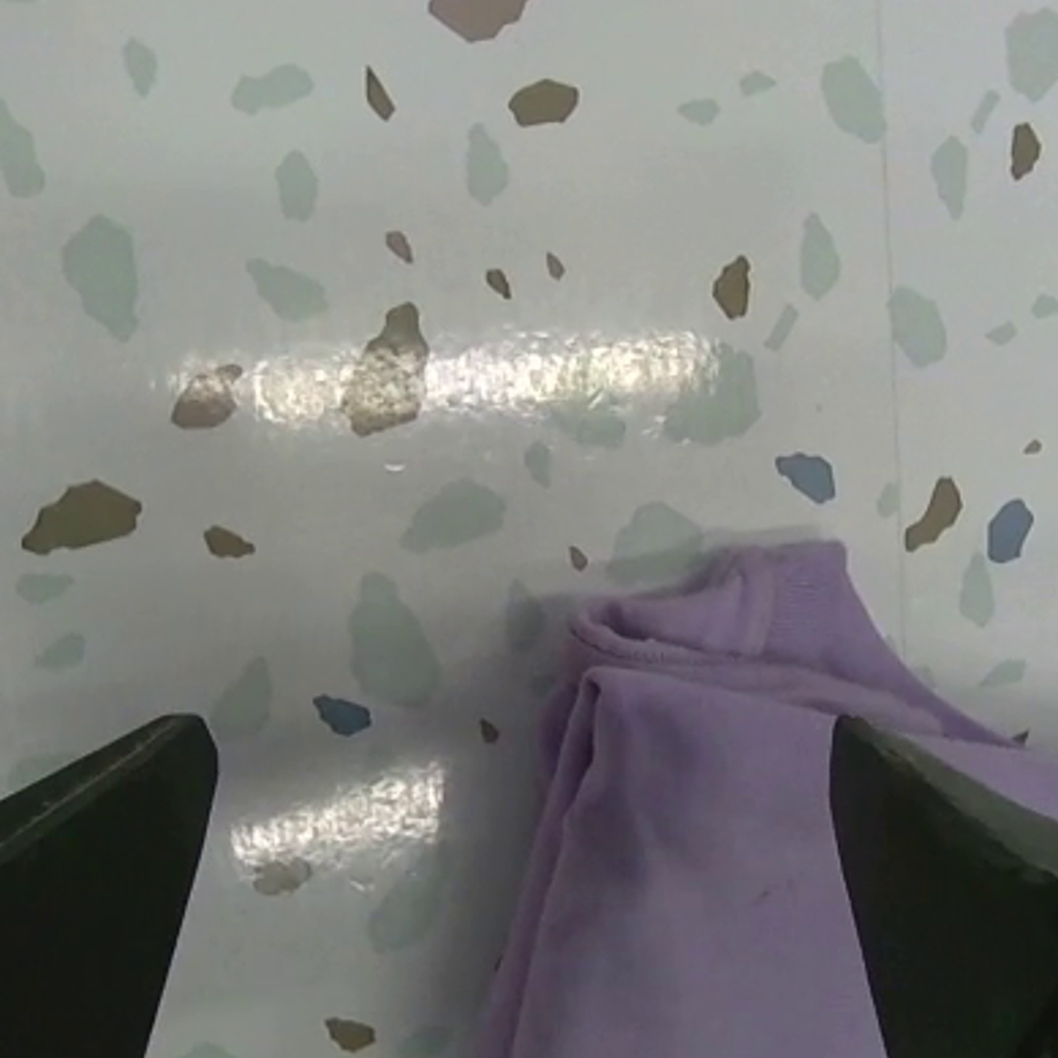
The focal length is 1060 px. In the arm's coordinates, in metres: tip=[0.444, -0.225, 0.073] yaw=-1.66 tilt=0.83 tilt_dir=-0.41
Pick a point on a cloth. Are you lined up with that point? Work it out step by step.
Cloth: pixel (675, 1051)
Going straight down, the gripper lands at: (429, 674)
Error right in the image ≈ 0.035 m
Error up in the image ≈ -0.063 m
Image right, in the arm's axes = (cos(yaw), sin(yaw)) = (cos(-1.66), sin(-1.66)) = (-0.089, -0.996)
Image up, in the arm's axes = (-sin(yaw), cos(yaw)) = (0.996, -0.089)
Move = error right × image right + error up × image up = 0.035 × (-0.089, -0.996) + (-0.063) × (0.996, -0.089) = (-0.066, -0.029) m
New position = tip + move = (0.444, -0.225) + (-0.066, -0.029) = (0.378, -0.254) m
Length of the move = √((-0.066)² + (-0.029)²) = 0.072 m
Lined up (within 0.02 m)? 0.072 ≥ 0.02, so no
